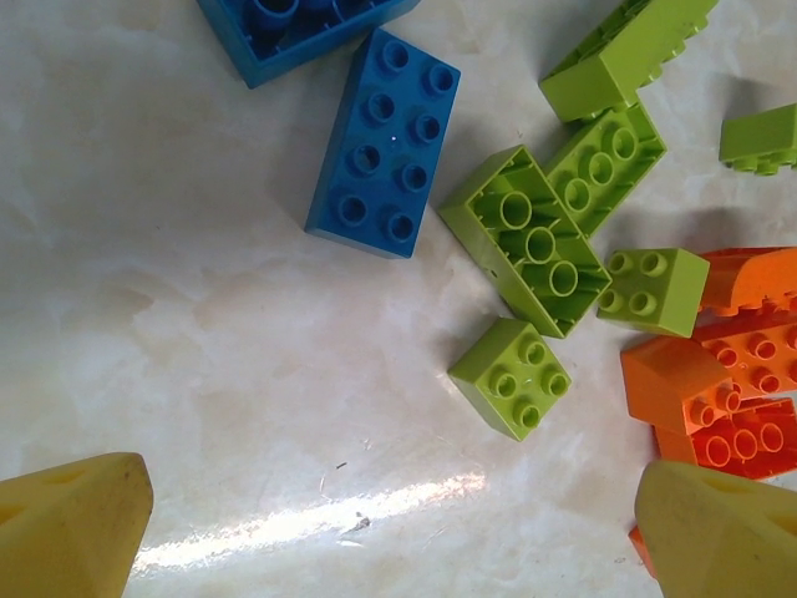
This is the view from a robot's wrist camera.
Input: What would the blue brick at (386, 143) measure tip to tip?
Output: I'd guess 6.4 cm.
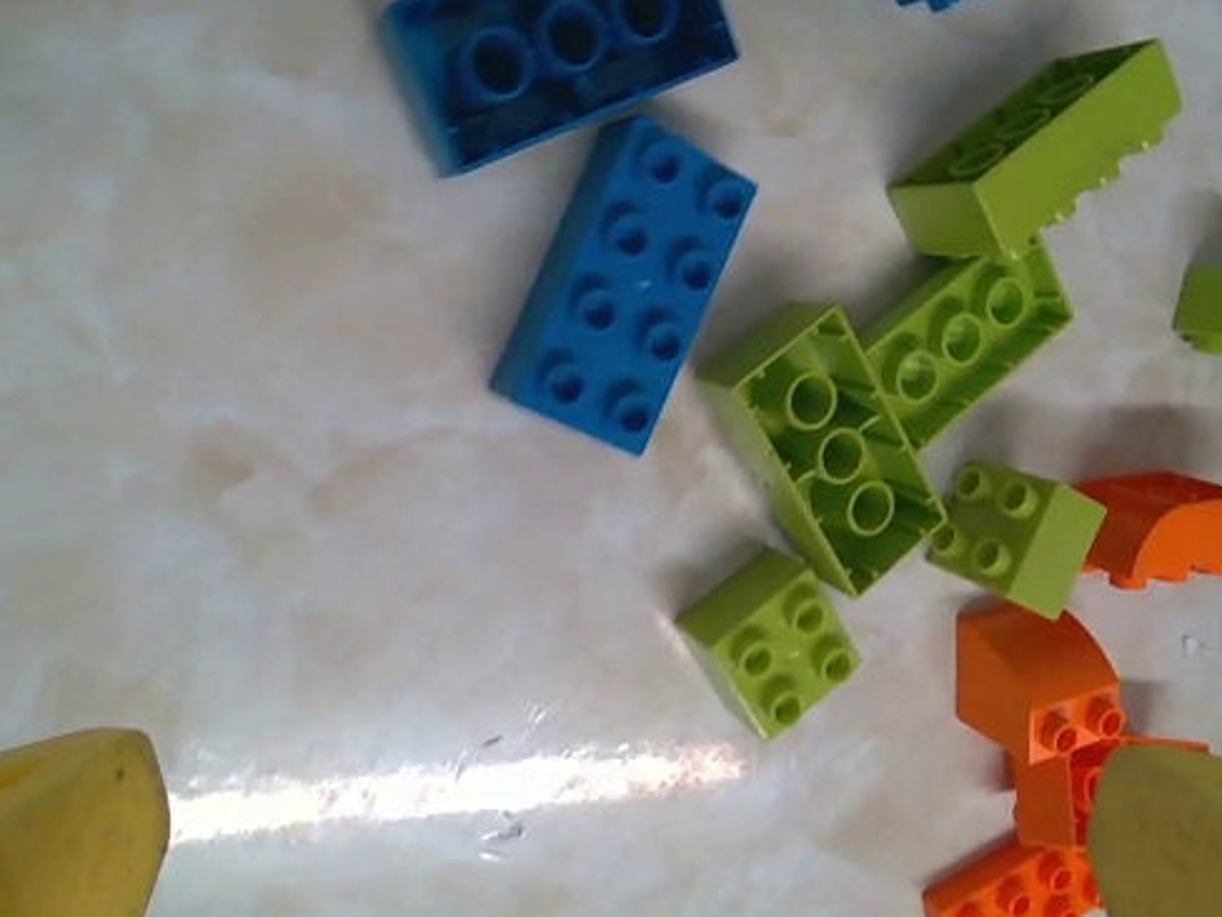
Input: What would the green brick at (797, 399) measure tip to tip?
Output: I'd guess 6.7 cm.
